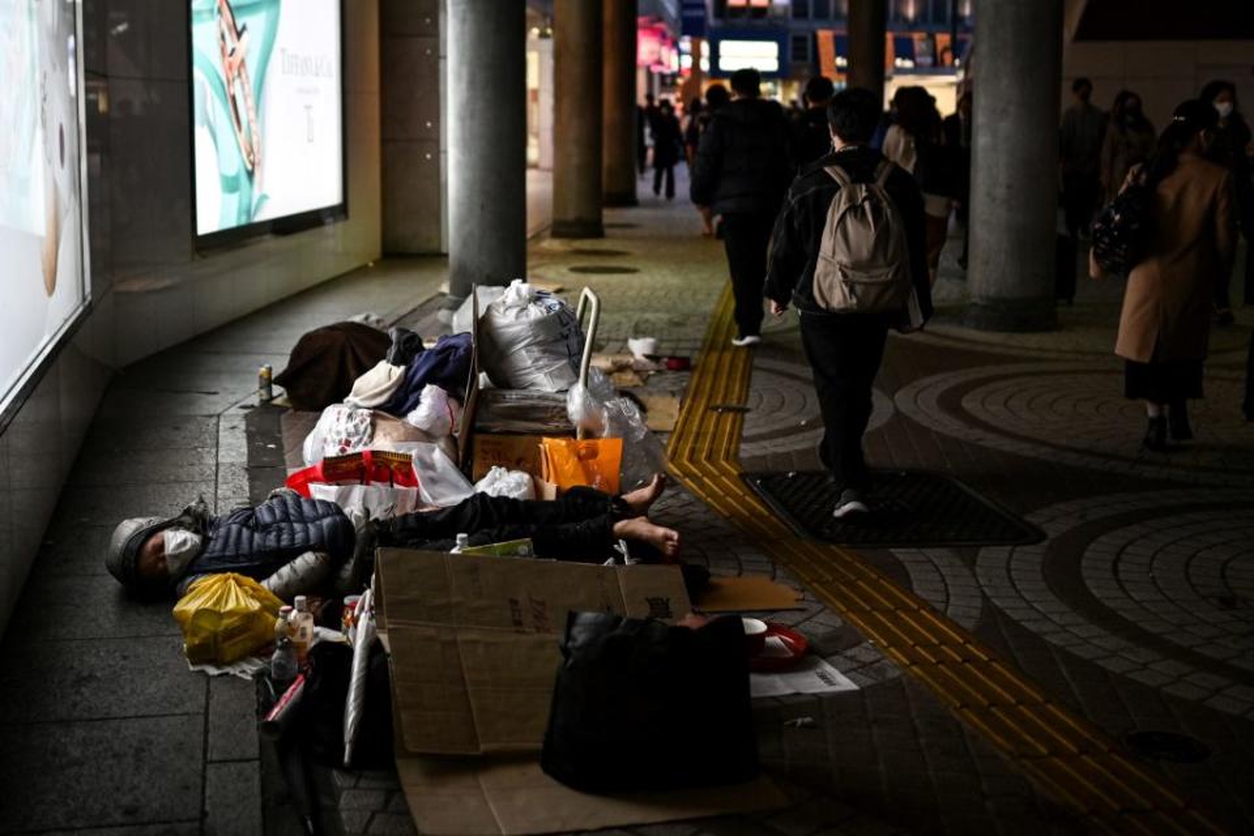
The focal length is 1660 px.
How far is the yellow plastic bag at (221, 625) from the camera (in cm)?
494.9
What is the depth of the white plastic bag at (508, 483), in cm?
627.3
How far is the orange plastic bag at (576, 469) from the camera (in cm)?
661.3
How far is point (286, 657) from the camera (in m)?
4.699
